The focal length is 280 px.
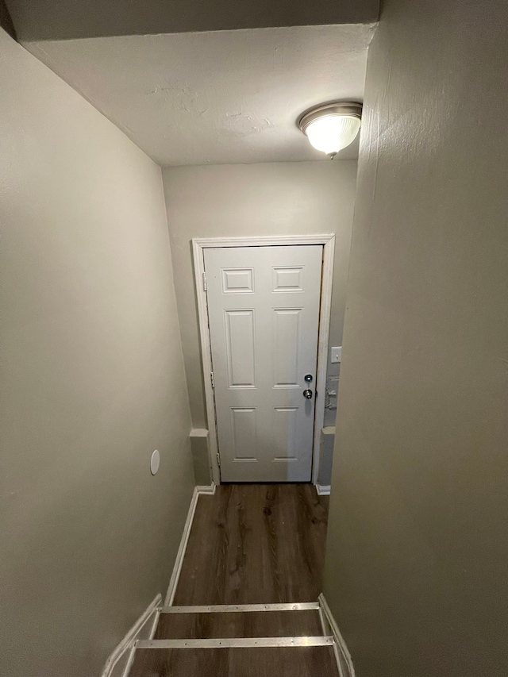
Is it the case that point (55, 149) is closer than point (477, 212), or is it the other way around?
point (477, 212)

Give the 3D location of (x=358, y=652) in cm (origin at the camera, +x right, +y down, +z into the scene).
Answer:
(35, 107, 95)

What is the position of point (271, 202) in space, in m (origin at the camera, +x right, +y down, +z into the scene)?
(0.12, -0.89, 1.82)

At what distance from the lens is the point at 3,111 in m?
0.67

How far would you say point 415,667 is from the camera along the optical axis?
596 mm

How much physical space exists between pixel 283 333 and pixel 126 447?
1.28m

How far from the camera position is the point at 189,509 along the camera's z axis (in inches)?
87.3

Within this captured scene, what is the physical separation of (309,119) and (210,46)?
0.53m

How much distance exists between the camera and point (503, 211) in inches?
14.2

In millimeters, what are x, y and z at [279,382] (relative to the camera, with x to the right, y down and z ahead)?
(198, 346, 2209)

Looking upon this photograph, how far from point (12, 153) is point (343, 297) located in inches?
70.7

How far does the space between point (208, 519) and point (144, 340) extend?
166cm

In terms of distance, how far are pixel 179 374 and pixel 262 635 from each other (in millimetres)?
1549

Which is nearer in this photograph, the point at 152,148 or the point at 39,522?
the point at 39,522

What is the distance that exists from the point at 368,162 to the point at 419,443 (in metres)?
0.78

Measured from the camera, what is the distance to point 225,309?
204 centimetres

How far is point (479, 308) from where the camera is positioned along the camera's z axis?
0.41m

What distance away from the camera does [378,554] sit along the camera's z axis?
78cm

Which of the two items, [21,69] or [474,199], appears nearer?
[474,199]

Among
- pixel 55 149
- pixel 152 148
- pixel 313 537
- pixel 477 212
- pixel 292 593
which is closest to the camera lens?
pixel 477 212

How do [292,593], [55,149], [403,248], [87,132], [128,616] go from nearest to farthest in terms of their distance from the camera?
[403,248] → [55,149] → [87,132] → [128,616] → [292,593]

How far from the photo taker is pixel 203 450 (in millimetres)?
2318

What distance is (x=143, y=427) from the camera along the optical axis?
54.6 inches
